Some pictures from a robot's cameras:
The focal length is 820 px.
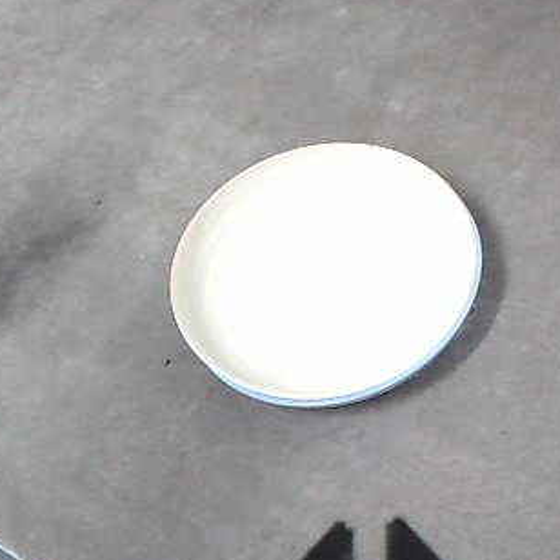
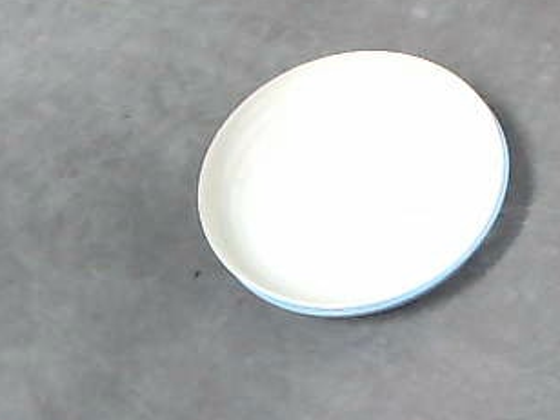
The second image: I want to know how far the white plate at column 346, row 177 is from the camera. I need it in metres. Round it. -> approximately 0.56 metres
